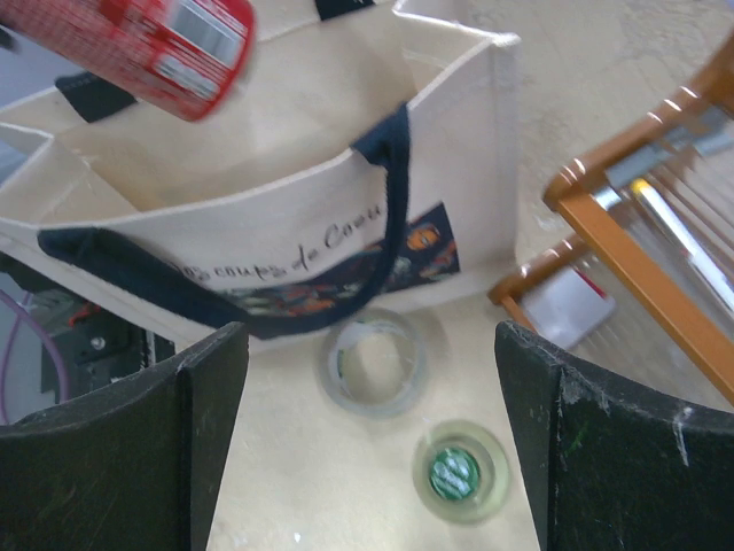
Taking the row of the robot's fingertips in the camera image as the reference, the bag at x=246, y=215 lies above it.
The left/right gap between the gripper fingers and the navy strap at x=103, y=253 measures 15 cm to the left.
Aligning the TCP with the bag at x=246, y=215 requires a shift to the left.
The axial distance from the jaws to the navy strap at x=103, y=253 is 9 cm.
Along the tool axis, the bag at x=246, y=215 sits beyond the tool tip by 9 cm.
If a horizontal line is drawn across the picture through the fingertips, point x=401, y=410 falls below it.
